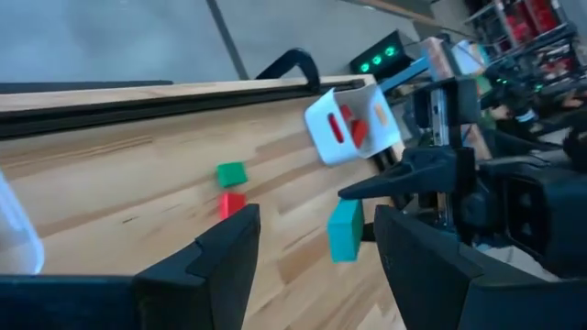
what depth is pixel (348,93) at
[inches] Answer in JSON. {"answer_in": 24.5}
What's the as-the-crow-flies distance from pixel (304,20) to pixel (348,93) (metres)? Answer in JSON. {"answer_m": 1.977}
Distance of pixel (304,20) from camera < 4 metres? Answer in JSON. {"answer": true}
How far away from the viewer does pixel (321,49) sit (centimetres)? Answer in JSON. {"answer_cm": 234.0}
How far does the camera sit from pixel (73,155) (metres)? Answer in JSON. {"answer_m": 0.303}
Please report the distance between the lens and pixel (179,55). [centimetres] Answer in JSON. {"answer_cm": 145.7}
